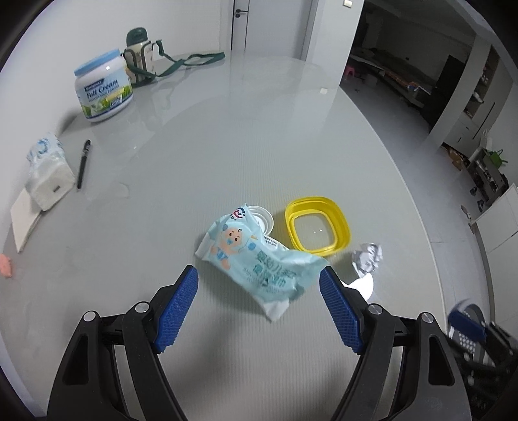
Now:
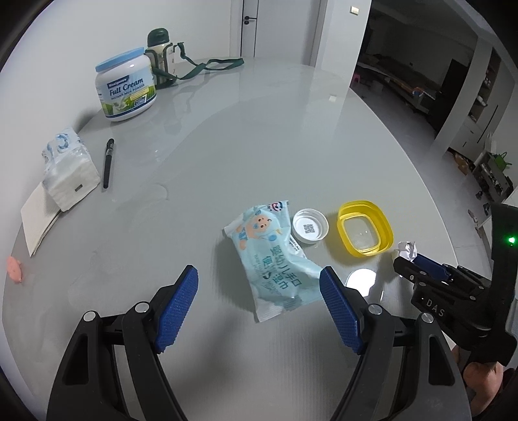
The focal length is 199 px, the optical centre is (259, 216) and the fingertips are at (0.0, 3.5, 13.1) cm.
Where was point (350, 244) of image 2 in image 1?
[300, 242]
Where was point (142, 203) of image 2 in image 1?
[108, 202]
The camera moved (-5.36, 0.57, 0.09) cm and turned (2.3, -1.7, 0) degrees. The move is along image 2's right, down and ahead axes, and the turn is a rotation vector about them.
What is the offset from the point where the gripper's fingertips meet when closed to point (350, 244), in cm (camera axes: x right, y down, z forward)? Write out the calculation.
In image 1: (300, 242)
Lens distortion: too large to triangulate
Depth ≈ 19.6 cm
Right of the camera ≈ 9.7 cm
Down from the camera ≈ 2.9 cm
From the fingertips = (right, down, depth) − fingertips = (9.7, 2.9, 19.6) − (0.0, 3.5, 13.1) = (9.7, -0.6, 6.5) cm
Would closing now pinch that exact spot? no
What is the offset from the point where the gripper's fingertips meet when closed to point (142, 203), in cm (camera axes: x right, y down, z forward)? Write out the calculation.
In image 1: (108, 202)
Lens distortion: too large to triangulate
Depth ≈ 22.3 cm
Right of the camera ≈ -15.1 cm
Down from the camera ≈ -1.7 cm
From the fingertips = (right, down, depth) − fingertips = (-15.1, -1.7, 22.3) − (0.0, 3.5, 13.1) = (-15.1, -5.2, 9.2) cm
Would closing now pinch that exact spot? no
